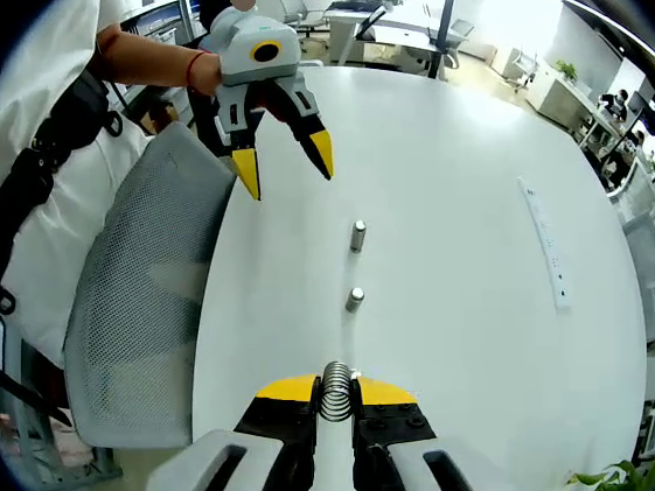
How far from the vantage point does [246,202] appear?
0.370 metres

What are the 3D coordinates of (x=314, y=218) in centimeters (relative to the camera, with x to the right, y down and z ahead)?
(-1.8, -3.9, 35.5)

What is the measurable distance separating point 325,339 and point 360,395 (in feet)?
0.654

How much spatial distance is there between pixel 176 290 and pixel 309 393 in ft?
0.954

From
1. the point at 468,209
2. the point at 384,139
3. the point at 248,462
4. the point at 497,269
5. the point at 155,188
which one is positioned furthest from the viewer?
the point at 384,139

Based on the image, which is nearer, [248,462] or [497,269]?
[248,462]

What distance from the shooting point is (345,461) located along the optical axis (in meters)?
0.205

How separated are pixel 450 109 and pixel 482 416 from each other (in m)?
0.676

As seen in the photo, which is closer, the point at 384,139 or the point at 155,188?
the point at 155,188

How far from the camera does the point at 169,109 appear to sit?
4.670 ft

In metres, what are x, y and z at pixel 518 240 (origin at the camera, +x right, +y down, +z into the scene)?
(0.338, -0.014, 0.343)

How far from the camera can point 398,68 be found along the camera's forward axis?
6.699ft

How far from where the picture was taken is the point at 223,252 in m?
0.329

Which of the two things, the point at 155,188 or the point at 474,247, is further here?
the point at 474,247

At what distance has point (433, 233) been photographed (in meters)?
0.345

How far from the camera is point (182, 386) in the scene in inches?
9.73

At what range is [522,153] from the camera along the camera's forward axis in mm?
466

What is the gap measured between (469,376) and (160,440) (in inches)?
15.70

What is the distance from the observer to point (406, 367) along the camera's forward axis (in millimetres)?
259

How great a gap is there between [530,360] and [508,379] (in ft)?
0.181

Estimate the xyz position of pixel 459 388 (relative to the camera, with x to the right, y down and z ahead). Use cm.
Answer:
(16.7, 17.9, 24.2)

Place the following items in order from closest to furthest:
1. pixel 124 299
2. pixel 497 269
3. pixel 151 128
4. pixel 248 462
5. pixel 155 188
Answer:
pixel 248 462 < pixel 124 299 < pixel 155 188 < pixel 497 269 < pixel 151 128

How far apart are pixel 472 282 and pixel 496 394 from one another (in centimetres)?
16.8
